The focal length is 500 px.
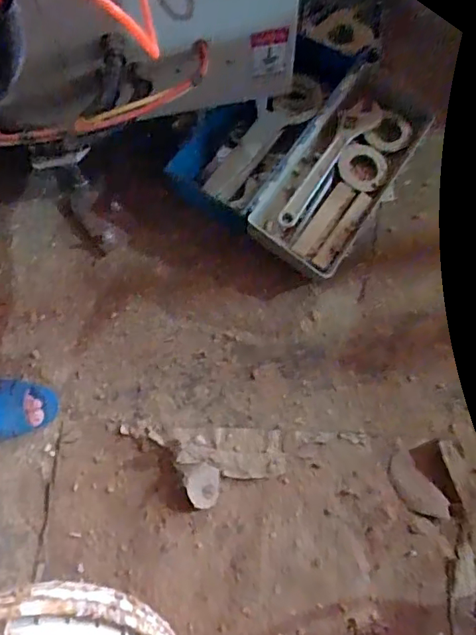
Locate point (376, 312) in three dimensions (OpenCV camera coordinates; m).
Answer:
(0.223, -0.008, 0.811)

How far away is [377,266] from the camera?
841mm

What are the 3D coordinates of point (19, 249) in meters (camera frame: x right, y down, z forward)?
(-0.372, -0.116, 0.859)

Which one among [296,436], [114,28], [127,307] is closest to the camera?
[114,28]

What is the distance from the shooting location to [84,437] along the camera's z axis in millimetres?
740

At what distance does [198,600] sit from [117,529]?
14.3 centimetres

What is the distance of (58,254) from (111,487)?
0.386 metres

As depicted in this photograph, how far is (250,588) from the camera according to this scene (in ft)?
2.175

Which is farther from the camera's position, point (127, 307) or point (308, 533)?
point (127, 307)

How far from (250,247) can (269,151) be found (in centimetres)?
18.6

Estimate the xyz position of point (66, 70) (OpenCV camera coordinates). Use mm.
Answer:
(-252, -362, 740)

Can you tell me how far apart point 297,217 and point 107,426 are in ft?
1.435

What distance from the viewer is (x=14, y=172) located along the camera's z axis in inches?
28.38

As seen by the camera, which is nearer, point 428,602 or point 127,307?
point 428,602

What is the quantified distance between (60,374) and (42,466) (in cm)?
13.8

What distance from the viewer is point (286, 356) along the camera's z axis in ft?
2.560

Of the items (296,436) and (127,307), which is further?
(127,307)

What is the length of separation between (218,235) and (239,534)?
17.95 inches

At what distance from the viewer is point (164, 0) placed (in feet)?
2.342

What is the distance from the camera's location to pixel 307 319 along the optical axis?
2.625 feet

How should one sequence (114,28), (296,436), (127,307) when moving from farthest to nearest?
(127,307) > (296,436) > (114,28)

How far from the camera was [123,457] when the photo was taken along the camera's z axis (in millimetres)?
729

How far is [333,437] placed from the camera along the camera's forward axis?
0.731 m
